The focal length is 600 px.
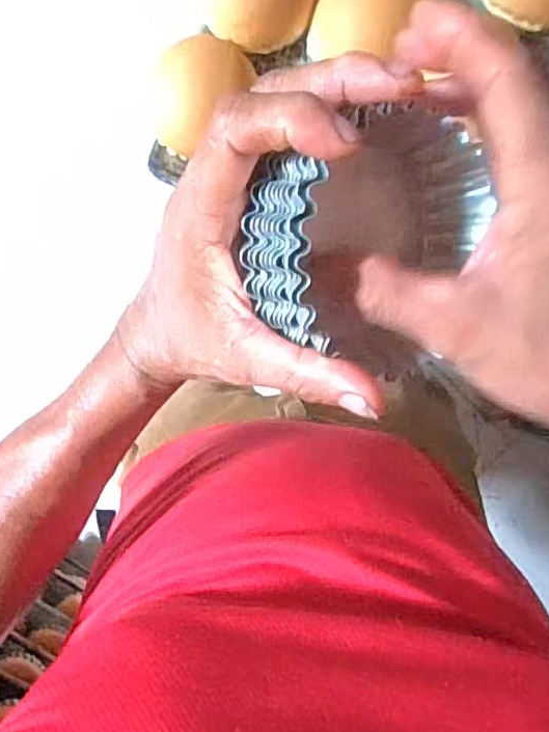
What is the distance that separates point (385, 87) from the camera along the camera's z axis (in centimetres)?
20.9

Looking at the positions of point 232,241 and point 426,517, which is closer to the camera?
point 232,241

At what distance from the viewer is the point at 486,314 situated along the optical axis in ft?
0.701

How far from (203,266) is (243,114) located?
6.0 centimetres

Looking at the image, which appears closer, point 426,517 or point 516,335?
point 516,335

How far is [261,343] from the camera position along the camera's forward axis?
0.764 feet

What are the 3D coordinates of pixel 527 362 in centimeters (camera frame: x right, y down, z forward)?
(8.6, -0.1, 21.2)

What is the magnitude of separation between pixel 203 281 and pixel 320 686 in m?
0.156

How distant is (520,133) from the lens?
205 millimetres

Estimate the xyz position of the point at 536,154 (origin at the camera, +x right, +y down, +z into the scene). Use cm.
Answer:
(8.4, -6.8, 20.3)

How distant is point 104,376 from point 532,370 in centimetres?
18.2

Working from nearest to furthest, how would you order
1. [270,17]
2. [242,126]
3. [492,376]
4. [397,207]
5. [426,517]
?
[242,126]
[492,376]
[397,207]
[426,517]
[270,17]

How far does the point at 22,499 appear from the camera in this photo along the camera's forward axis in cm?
29.2

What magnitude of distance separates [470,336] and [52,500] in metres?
0.213

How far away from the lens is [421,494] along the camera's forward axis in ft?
1.099

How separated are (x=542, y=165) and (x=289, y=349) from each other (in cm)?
10.3

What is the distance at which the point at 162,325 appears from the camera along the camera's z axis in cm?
25.7

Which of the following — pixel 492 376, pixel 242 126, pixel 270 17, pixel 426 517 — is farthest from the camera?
pixel 270 17

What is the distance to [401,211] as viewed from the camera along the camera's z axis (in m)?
0.265

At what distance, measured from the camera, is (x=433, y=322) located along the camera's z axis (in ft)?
0.720

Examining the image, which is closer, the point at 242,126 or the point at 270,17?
the point at 242,126

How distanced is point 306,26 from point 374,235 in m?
0.320

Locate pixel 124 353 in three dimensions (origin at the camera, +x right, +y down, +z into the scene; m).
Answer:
(-0.070, -0.006, 0.277)
